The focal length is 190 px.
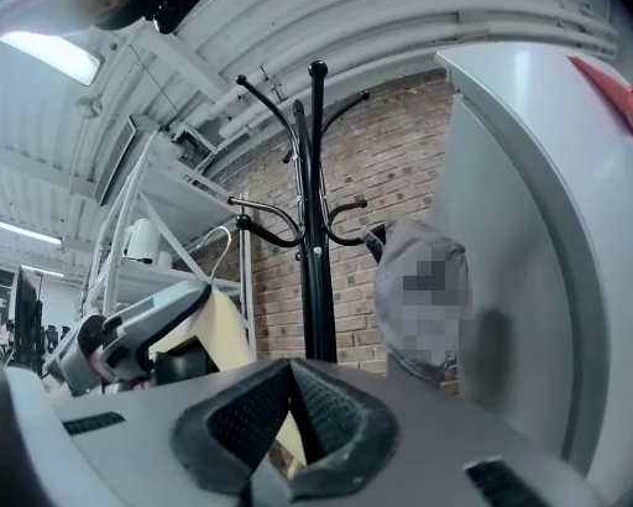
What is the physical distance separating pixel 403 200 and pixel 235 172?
1220mm

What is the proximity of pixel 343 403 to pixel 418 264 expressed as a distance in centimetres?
17.6

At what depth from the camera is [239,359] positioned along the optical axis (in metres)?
0.122

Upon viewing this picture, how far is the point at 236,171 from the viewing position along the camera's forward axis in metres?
1.334

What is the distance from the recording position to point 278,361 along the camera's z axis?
9.4cm

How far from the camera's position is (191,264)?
0.614 metres

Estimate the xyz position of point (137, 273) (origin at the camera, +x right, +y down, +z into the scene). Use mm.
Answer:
(-630, 62, 485)

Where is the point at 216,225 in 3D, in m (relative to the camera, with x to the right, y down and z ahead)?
(-0.636, -0.190, 1.098)

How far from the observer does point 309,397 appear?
80mm

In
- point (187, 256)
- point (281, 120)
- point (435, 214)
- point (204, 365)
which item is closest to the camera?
point (204, 365)

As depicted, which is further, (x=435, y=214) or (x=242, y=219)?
(x=435, y=214)

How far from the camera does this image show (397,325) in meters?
0.185

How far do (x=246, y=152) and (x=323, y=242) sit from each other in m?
1.434

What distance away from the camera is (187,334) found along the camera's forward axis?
133mm

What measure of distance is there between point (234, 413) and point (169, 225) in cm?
129.3

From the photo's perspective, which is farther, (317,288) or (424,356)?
(317,288)

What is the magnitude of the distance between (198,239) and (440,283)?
1.416m

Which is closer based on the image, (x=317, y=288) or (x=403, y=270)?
(x=403, y=270)

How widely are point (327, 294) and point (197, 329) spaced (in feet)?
0.653

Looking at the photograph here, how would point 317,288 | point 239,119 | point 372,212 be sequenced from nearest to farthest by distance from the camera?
1. point 317,288
2. point 372,212
3. point 239,119

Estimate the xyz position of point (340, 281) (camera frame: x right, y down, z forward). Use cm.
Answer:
(10.4, 11.8, 79.6)

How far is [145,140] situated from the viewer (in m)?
1.021

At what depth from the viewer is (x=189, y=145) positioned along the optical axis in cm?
131.7
